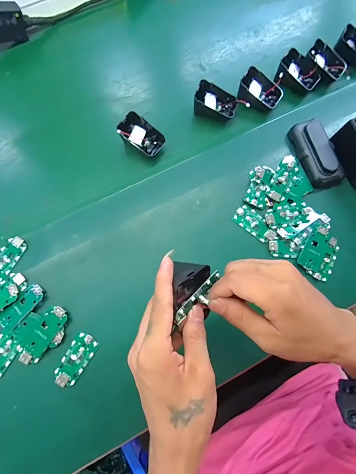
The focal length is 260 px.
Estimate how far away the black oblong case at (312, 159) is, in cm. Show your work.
Endpoints: (299, 123), (333, 186)
Real size ≈ 10.9 cm
Size in the image = √((333 − 299)² + (186 − 123)²) = 72 px
Depth = focal length × real size / size in the image = 260 × 10.9 / 72 = 39.4 cm
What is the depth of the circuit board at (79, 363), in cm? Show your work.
Endpoints: (91, 335), (58, 385)
Real size ≈ 7.6 cm
Size in the image = √((91 − 58)² + (385 − 335)²) = 60 px
Depth = focal length × real size / size in the image = 260 × 7.6 / 60 = 32.9 cm
